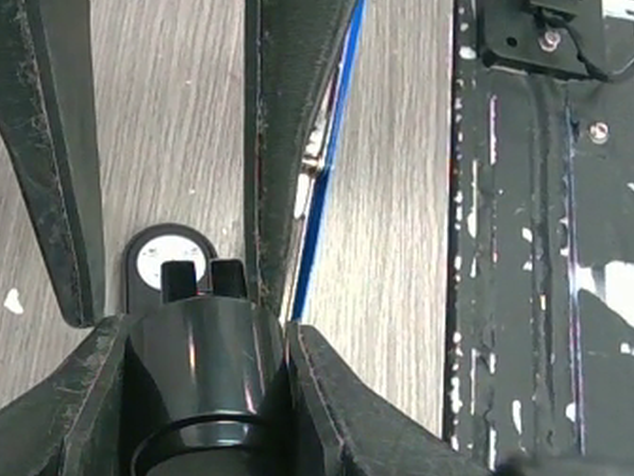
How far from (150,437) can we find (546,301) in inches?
11.50

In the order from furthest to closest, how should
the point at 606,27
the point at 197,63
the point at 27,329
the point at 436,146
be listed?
the point at 606,27 > the point at 436,146 > the point at 197,63 > the point at 27,329

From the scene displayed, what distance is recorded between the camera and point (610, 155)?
40.6cm

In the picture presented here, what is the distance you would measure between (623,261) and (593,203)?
0.106 feet

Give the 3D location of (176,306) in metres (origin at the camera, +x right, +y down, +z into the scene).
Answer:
(-0.023, 0.011, 0.118)

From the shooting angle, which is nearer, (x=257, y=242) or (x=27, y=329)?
(x=257, y=242)

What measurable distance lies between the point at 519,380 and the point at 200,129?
7.34 inches

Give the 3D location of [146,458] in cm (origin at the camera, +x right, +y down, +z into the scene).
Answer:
(-2.6, 3.3, 10.9)

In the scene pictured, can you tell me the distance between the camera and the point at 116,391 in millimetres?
114

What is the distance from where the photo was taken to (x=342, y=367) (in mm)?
117

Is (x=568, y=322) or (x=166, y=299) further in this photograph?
(x=568, y=322)

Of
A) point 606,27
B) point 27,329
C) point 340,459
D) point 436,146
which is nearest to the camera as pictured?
point 340,459

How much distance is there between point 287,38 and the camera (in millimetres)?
110

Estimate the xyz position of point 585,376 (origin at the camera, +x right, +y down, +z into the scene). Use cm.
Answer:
(12.3, 6.4, 35.9)

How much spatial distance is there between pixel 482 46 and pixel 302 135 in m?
0.311

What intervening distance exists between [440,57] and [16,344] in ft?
0.843

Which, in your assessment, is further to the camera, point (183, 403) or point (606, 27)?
point (606, 27)

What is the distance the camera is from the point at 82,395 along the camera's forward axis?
98 mm

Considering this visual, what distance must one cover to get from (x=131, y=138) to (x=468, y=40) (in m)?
0.191

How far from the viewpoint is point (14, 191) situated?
0.309 m

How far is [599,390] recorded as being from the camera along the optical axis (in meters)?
0.359

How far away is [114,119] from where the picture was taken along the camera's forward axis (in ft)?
1.094

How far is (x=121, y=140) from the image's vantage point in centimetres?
33.1
